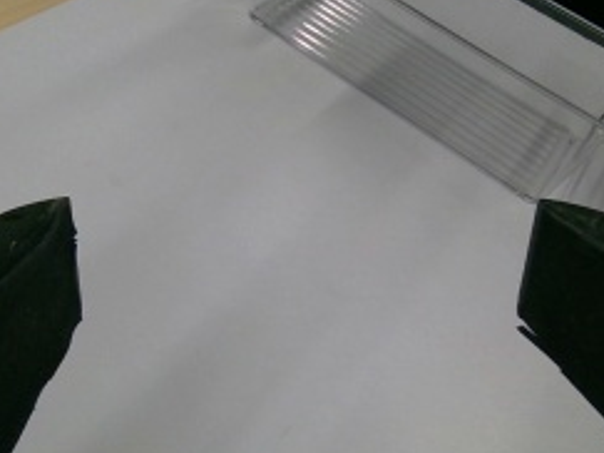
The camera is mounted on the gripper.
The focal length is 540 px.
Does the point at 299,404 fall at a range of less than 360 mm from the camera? yes
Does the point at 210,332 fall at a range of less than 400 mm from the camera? yes
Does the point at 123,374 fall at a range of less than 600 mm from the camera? yes
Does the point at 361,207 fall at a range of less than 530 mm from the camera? yes
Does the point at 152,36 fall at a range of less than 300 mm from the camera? no
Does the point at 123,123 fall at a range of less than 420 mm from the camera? yes
